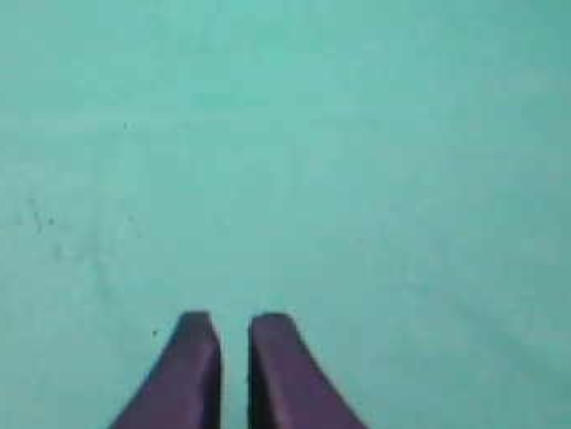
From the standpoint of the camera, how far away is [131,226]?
1.136ft

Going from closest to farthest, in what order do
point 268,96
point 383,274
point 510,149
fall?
point 383,274, point 510,149, point 268,96

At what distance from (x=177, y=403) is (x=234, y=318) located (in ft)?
0.718

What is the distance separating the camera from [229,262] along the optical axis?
329 millimetres

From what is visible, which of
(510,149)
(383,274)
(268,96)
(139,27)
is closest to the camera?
(383,274)

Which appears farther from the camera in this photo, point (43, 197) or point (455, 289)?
point (43, 197)

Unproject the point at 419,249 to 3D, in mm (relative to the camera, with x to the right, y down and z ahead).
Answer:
(53, 13, 332)

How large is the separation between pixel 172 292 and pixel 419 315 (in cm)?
9.3

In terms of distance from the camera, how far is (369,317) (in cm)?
30.7

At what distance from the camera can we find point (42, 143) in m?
0.391

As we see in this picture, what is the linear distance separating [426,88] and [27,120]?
20.4 centimetres

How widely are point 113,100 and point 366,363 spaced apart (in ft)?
0.665

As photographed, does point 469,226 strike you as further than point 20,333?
Yes

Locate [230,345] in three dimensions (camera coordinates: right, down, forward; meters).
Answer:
(-0.020, 0.047, 0.299)

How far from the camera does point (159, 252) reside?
0.334m

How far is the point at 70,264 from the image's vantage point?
331mm

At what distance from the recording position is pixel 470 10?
47.2 cm

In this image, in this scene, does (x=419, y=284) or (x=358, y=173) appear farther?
(x=358, y=173)

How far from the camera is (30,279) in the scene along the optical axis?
326mm

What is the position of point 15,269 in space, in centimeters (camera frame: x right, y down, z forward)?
(-11.0, 2.2, 33.1)

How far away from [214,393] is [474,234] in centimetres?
25.1

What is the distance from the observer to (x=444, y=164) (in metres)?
0.370

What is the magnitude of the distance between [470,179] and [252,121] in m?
0.108
